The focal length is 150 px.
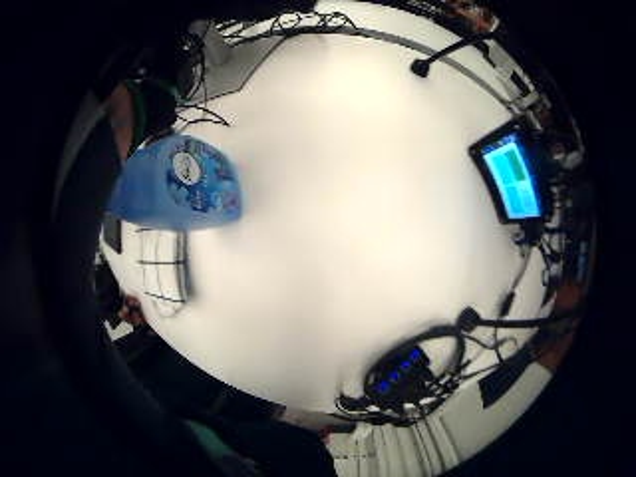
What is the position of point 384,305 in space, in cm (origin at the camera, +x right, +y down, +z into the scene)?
(6.6, 8.0, 14.2)

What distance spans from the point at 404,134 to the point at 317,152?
10.9 cm

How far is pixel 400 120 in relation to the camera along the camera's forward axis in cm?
14.7

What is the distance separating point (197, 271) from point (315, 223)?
0.608ft

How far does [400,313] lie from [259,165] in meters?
0.240

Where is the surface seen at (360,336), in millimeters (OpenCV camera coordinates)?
(43, 122, 144)

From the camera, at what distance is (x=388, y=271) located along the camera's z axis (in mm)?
144

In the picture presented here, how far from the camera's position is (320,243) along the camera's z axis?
15.5cm

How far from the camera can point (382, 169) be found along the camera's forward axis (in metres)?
0.149

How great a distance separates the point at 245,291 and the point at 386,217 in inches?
7.20

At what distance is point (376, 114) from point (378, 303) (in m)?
0.225

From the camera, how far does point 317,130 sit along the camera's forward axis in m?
0.163

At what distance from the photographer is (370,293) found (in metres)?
0.145

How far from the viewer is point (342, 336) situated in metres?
0.147

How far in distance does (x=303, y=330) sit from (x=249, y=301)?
7.4cm

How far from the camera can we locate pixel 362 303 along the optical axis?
14.6 cm

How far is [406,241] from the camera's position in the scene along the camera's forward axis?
0.468 ft

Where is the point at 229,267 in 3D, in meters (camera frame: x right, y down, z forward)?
(-0.118, 0.048, 0.167)
